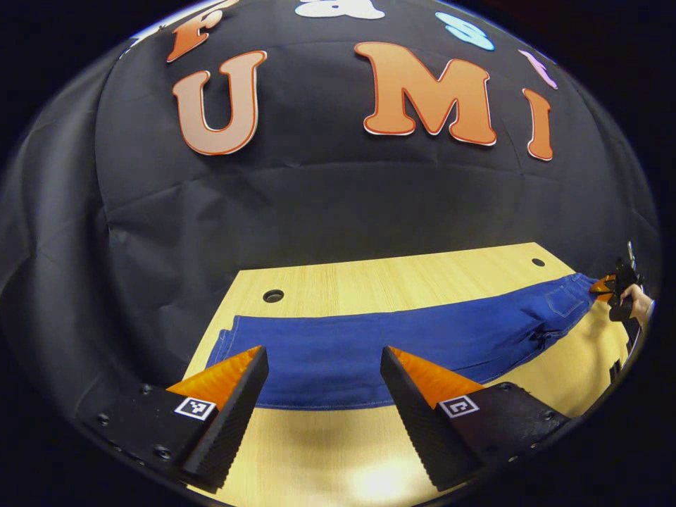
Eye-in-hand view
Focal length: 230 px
How far do you reckon the jeans located at (407, 338) is from the wooden table located at (365, 281)? About 23.4 cm.
How far do you reckon pixel (277, 301) is from pixel (168, 384)? About 60.7 cm.
How far do you reckon pixel (465, 241) is from pixel (422, 322)? About 38.3 cm.
How far do you reckon pixel (175, 312) is from pixel (372, 412)? About 65.8 cm.
Of pixel (372, 412) and pixel (406, 311), which has the smaller depth? The closer one is pixel (372, 412).
Please tell me the depth of the wooden table located at (365, 281) as seen from the camera. Approximately 59.7 cm.
